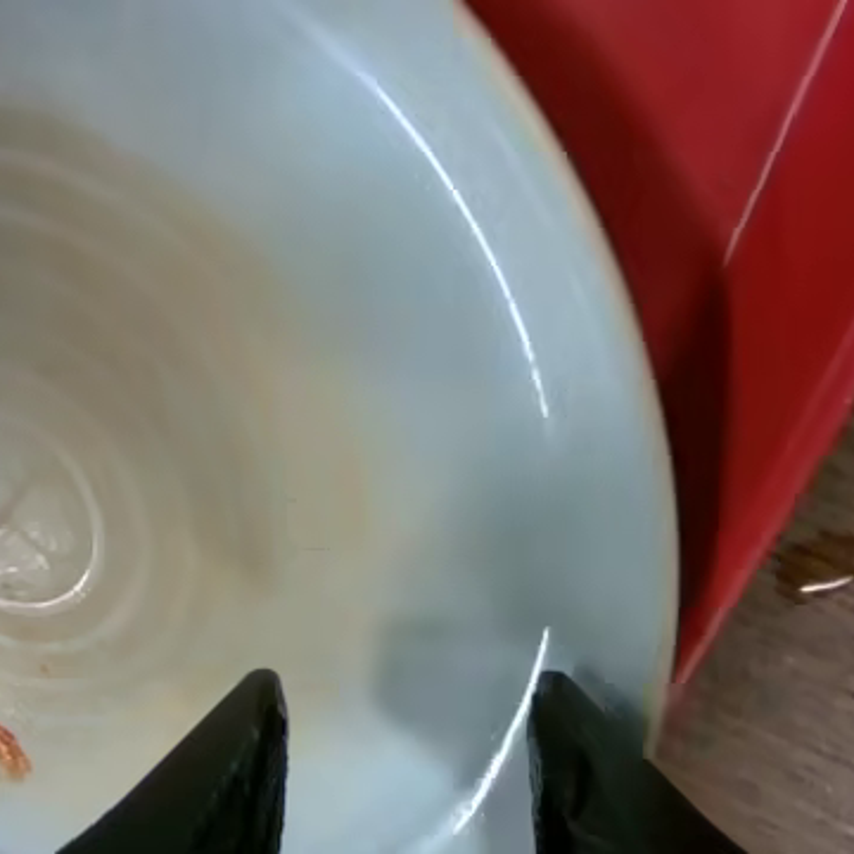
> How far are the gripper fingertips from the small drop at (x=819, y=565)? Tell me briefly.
Right now, the small drop at (x=819, y=565) is 5 cm from the gripper tips.
